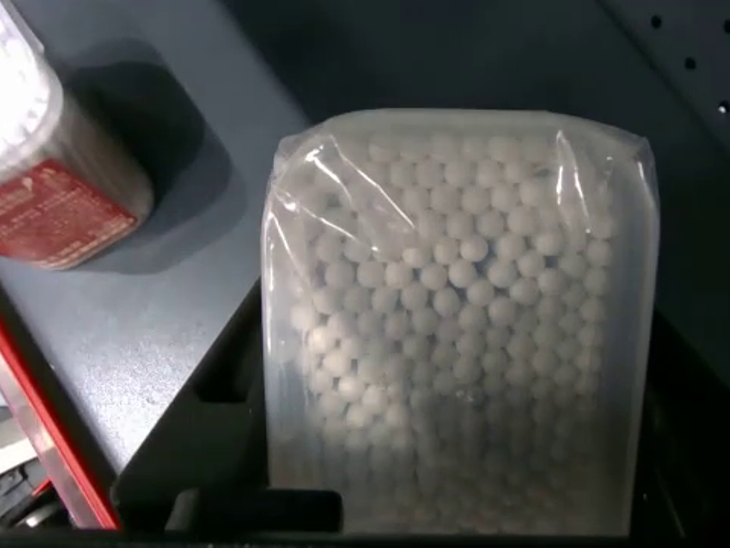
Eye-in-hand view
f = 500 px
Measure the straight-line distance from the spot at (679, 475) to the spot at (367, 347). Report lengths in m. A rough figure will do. 0.05 meters.
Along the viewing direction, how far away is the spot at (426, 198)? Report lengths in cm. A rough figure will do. 8 centimeters.
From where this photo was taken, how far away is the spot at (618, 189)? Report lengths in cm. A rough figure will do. 8 centimeters.
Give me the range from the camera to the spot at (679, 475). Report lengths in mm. 72 millimeters.
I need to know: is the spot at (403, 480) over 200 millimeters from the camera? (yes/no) No.
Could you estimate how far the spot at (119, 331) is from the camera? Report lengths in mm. 198 millimeters.
